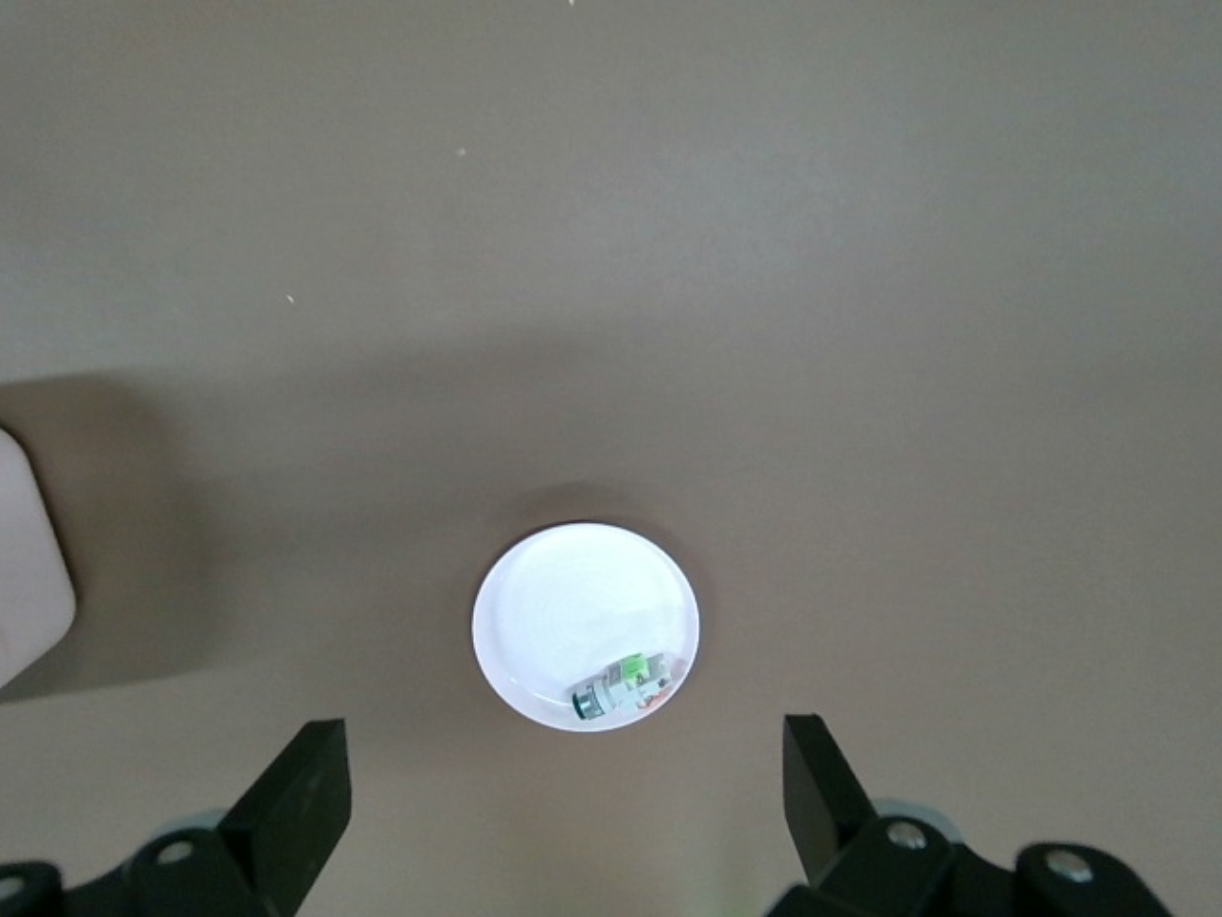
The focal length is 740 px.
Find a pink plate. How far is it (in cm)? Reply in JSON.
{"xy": [585, 623], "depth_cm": 61.3}
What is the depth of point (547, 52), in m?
0.519
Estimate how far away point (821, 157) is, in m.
0.539
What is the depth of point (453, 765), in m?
0.646
